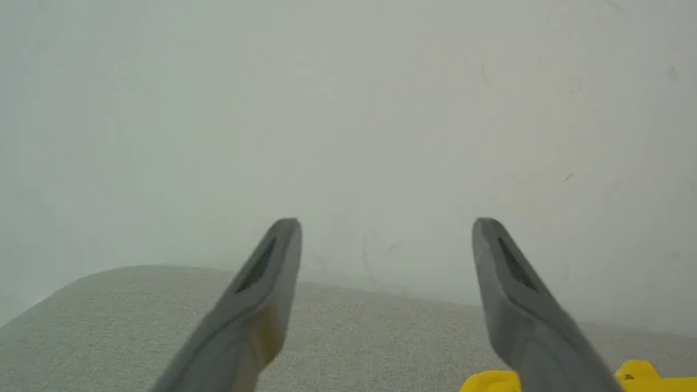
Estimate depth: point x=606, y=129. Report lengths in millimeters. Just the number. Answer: 480
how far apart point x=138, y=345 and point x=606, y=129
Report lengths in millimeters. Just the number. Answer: 513
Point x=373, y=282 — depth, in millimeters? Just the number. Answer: 623
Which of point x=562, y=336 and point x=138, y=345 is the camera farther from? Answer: point x=138, y=345
